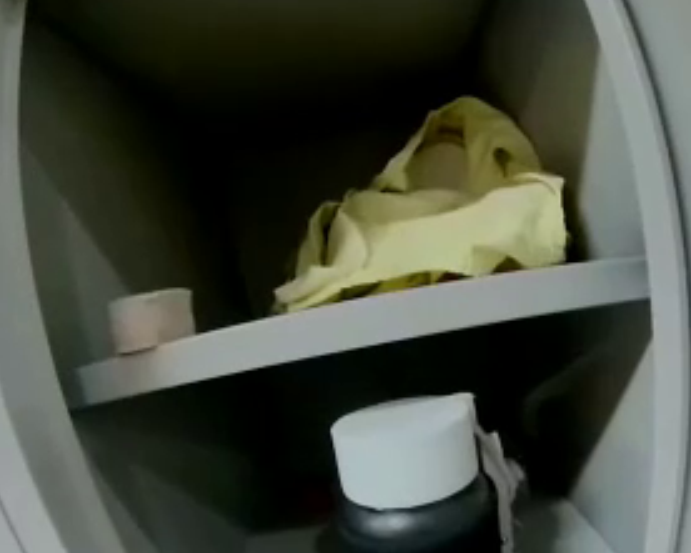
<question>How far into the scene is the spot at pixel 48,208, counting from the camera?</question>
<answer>Approximately 7.6 inches.</answer>
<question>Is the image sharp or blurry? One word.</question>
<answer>Blurry</answer>
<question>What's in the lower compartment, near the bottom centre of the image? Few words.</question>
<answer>dark bottle with a white lid</answer>
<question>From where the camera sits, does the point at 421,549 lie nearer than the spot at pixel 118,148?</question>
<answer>Yes</answer>
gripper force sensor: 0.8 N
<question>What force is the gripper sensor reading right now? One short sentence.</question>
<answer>The gripper force sensor reads 0.8 N.</answer>
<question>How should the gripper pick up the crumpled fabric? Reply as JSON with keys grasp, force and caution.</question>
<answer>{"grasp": "pinch a raised fold from the front", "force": "light to moderate", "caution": "lift clear of the shelf before pulling out so it doesn't snag"}</answer>
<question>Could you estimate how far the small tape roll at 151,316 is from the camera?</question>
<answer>About 6.8 inches.</answer>
